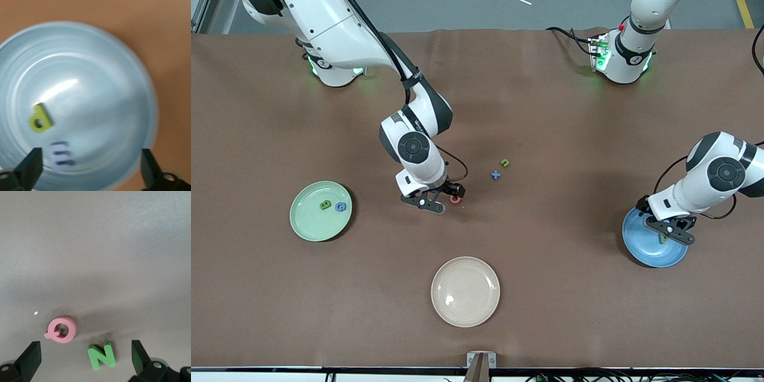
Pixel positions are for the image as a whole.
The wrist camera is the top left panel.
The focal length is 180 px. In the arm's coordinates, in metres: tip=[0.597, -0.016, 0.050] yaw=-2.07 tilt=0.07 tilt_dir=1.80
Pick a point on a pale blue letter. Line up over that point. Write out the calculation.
Pale blue letter: pixel (60, 155)
Going straight down, the gripper lands at: (96, 137)
Error right in the picture ≈ -0.046 m
Error up in the picture ≈ -0.023 m
Picture right, in the arm's axes = (cos(yaw), sin(yaw)) = (cos(-2.07), sin(-2.07)) = (-0.479, -0.878)
Picture up, in the arm's axes = (-sin(yaw), cos(yaw)) = (0.878, -0.479)
Move = error right × picture right + error up × picture up = -0.046 × (-0.479, -0.878) + (-0.023) × (0.878, -0.479) = (0.002, 0.051) m
Goal = tip + move = (0.597, -0.016) + (0.002, 0.051) = (0.599, 0.035) m
Distance to move = √(0.002² + 0.051²) = 0.051 m
Lined up to begin with (within 0.02 m)? 0.051 ≥ 0.02, so no
